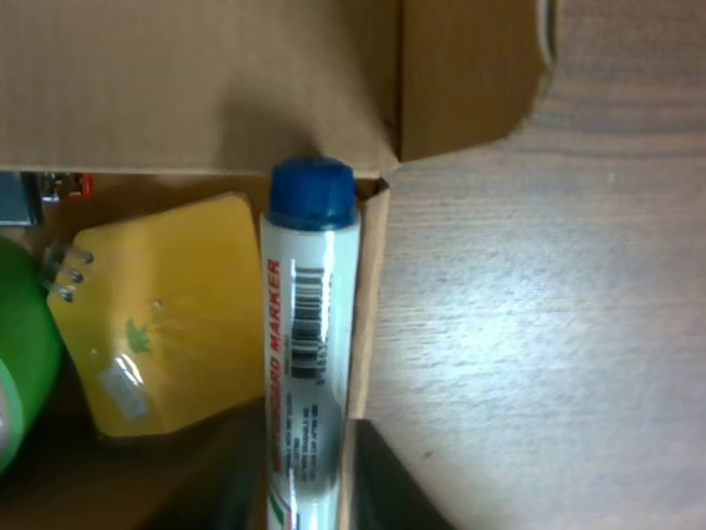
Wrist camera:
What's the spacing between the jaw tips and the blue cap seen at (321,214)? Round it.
0.05 meters
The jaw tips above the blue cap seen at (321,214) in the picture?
no
